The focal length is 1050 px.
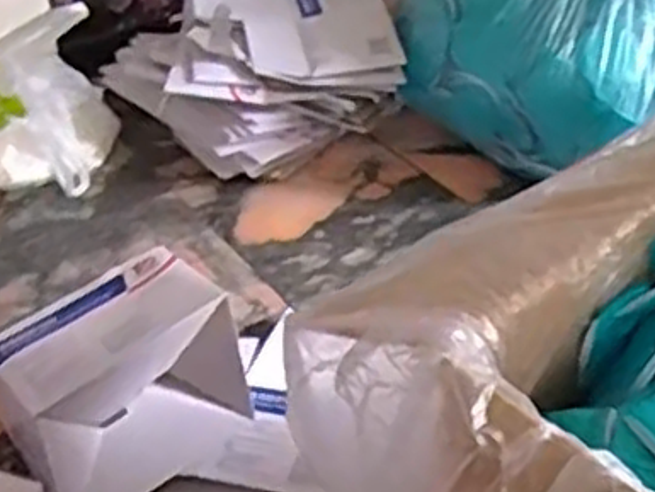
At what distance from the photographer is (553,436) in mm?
649

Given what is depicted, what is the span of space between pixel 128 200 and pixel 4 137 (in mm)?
237

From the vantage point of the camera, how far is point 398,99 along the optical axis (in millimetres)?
1880

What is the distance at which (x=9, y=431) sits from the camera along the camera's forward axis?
53.25 inches

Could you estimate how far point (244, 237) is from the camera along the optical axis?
169.9cm

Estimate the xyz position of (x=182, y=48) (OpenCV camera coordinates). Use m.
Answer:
(-0.269, -0.367, 1.941)

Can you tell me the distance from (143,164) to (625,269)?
4.031ft

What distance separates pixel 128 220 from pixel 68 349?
0.476m

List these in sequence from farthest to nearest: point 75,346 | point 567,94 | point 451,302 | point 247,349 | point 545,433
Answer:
1. point 567,94
2. point 247,349
3. point 75,346
4. point 451,302
5. point 545,433

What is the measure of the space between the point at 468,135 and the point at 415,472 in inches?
45.47

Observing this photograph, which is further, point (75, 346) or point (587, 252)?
point (75, 346)

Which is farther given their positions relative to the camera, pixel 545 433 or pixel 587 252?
pixel 587 252

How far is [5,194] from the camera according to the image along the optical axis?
70.62 inches

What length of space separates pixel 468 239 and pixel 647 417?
19.6 cm

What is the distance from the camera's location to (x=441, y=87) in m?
1.797

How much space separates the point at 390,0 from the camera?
207.9 cm

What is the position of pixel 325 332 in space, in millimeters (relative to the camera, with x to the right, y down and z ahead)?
(-1, 67, 818)

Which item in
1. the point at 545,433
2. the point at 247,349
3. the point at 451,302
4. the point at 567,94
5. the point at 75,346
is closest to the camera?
the point at 545,433

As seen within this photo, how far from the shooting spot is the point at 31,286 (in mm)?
1601

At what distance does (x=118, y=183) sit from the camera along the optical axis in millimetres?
1814

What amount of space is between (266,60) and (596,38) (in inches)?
22.32

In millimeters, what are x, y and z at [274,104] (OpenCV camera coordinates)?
(-92, -246, 1825)
